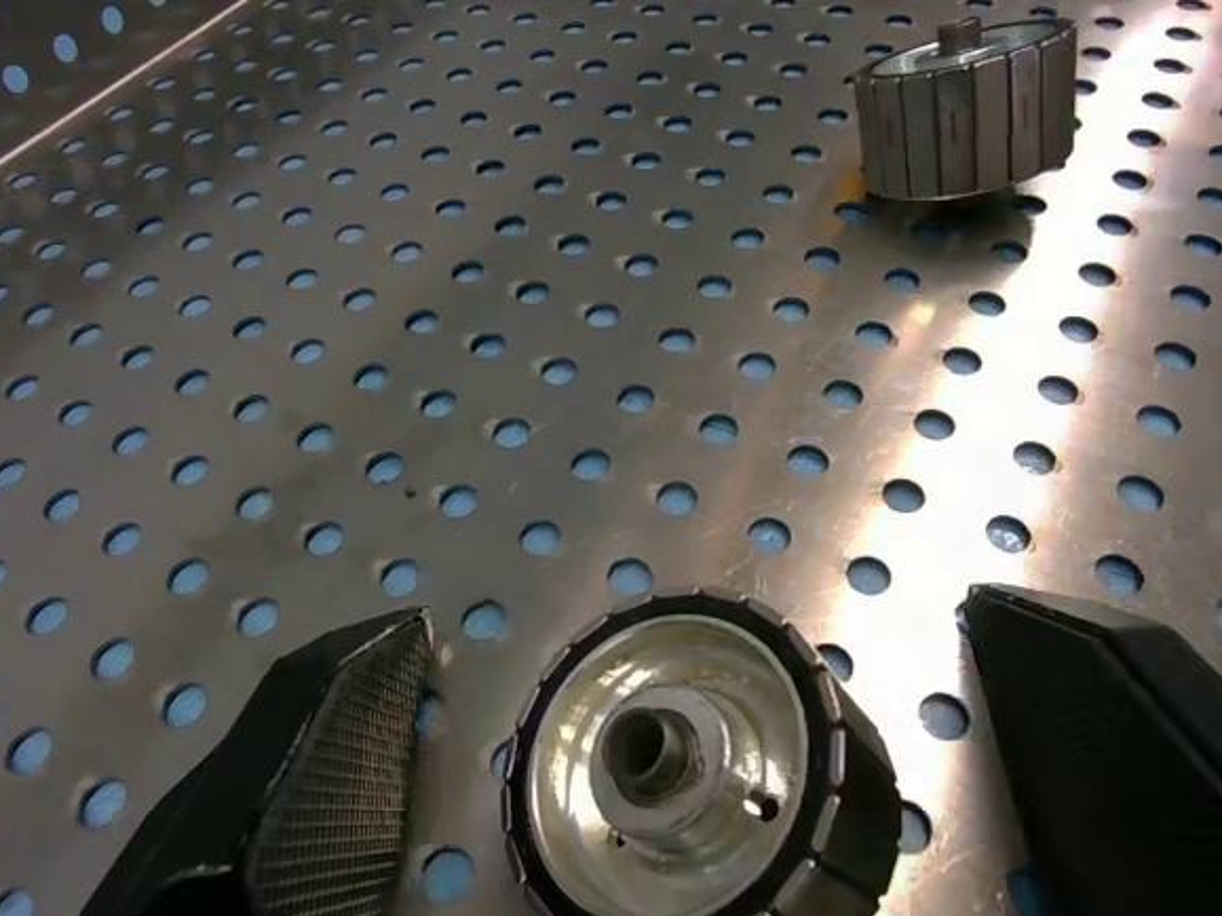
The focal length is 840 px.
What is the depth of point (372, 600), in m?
0.123
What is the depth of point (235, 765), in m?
0.068
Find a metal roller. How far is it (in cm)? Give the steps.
Position in the image: (963, 115)
Endpoints: (860, 120), (1073, 93)
Span in the image = √((1073 − 860)² + (120 − 93)²) = 215 px
True span ≈ 3.6 cm
Depth = focal length × true span ÷ span in the image = 840 × 3.6 ÷ 215 = 14.1 cm
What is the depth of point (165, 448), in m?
0.145
